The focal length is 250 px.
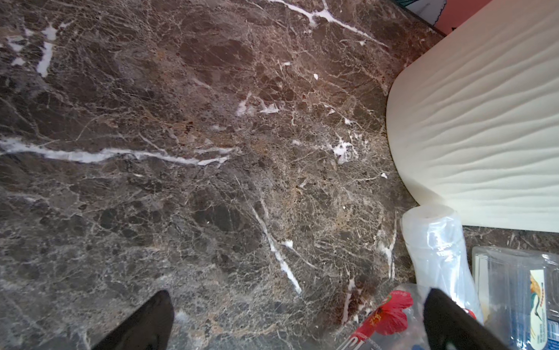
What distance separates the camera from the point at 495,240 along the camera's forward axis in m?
0.363

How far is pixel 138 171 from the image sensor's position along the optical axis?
0.686 ft

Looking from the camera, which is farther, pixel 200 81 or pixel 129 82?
pixel 200 81

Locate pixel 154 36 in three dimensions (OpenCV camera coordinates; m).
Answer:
(-0.111, -0.116, 0.229)

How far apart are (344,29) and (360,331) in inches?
12.52

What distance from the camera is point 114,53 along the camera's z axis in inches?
8.48

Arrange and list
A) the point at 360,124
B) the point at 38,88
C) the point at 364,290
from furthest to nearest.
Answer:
the point at 360,124 → the point at 364,290 → the point at 38,88

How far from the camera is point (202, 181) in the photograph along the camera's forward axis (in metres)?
0.225

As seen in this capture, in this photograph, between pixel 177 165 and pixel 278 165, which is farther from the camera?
pixel 278 165

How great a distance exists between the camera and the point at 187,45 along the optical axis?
23.9 centimetres

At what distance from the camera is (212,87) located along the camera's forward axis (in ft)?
0.791

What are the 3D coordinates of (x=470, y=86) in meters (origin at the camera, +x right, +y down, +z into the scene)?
(0.168, -0.073, 0.209)

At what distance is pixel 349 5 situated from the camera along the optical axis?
327 millimetres

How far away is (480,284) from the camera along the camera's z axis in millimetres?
304

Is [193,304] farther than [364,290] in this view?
No

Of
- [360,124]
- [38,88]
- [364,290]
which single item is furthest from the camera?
[360,124]

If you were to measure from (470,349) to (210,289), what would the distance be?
0.184 meters

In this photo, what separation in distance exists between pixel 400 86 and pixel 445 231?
169 mm

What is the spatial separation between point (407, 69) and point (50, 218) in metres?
0.381

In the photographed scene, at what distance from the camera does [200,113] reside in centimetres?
23.3

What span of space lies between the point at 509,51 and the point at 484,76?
23 millimetres

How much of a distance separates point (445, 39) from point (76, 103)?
1.166ft

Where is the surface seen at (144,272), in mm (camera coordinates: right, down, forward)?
(-99, 67, 201)
